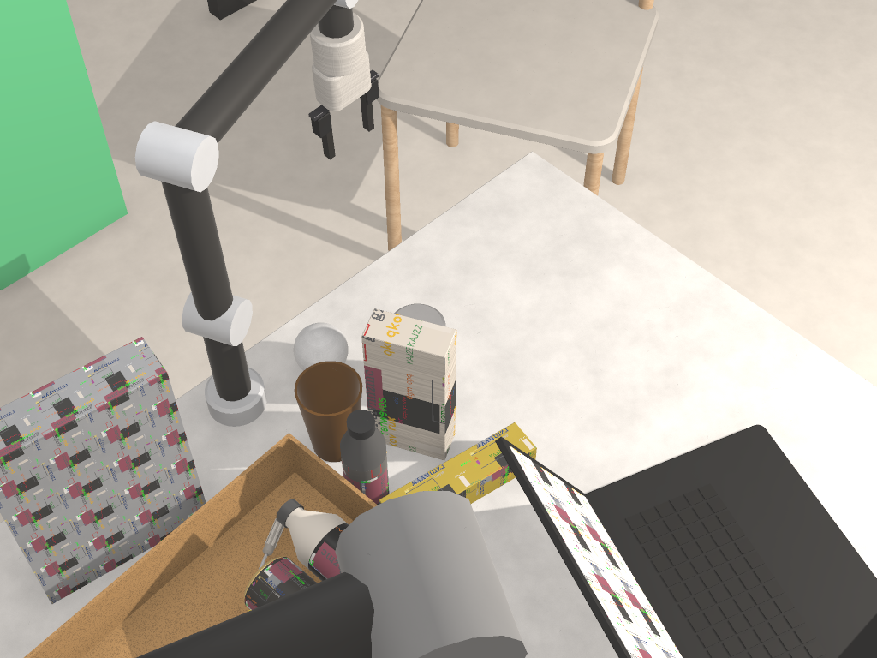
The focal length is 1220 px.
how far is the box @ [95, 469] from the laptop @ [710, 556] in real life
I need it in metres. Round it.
Approx. 0.7 m.
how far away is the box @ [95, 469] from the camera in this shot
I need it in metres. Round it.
Approx. 1.2 m.
